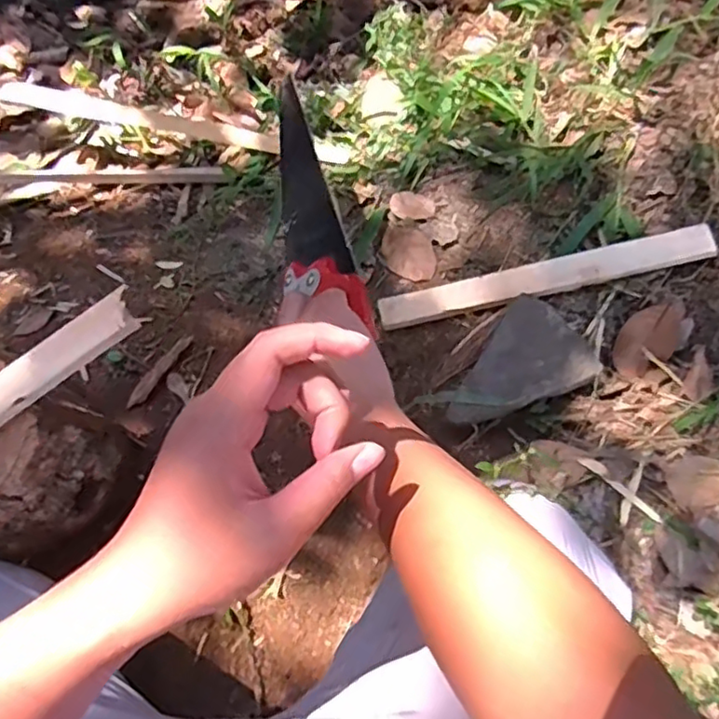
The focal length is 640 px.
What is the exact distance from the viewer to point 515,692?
0.264m

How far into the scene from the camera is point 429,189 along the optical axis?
91.2cm

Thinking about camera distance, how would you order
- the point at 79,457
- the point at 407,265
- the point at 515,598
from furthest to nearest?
the point at 407,265 > the point at 79,457 > the point at 515,598

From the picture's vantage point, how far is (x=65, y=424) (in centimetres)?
65.0

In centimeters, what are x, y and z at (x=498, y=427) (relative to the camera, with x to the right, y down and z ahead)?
(16.1, 7.8, 74.5)

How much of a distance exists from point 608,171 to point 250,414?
695 mm

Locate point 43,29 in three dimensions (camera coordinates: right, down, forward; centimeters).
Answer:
(-68.5, -71.5, 139.5)

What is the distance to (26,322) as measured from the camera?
84.5 cm

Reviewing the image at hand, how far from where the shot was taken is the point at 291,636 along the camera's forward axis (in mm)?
757

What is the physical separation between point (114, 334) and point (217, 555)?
0.389 metres

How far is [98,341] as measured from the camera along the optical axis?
24.03 inches

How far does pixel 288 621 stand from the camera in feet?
2.475

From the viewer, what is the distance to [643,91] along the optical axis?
0.843 m

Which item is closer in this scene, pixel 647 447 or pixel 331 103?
pixel 647 447

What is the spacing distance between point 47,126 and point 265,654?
105.6 cm

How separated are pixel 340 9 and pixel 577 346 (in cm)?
114.0

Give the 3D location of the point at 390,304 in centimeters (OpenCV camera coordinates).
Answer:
(3.9, -6.9, 80.7)

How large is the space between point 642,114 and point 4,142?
109.8 centimetres

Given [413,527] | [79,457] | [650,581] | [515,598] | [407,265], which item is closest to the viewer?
[515,598]

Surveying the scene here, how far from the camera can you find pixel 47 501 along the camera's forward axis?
620 mm

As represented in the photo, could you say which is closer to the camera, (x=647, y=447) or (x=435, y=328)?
(x=647, y=447)

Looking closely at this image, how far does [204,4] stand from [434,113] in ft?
2.948

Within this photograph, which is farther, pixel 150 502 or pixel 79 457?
pixel 79 457
